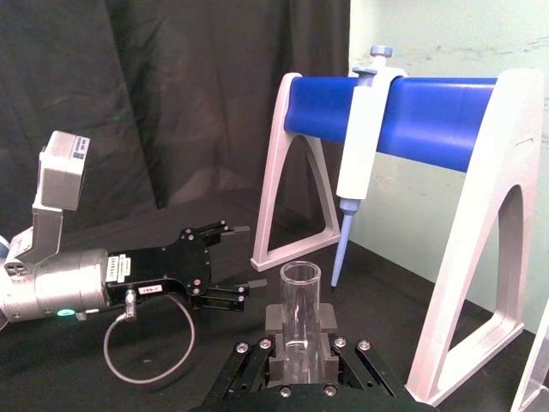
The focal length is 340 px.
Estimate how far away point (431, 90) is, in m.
0.27
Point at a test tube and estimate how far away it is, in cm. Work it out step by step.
Pixel: (300, 326)
Edge pixels: (283, 322), (319, 322)
Size in the image = 319 - 283 = 36 px
Actual size ≈ 1.6 cm
Distance from the camera = focal length × actual size / size in the image = 340 × 1.6 / 36 = 15.1 cm
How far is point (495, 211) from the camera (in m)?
0.24
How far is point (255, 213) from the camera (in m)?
0.70
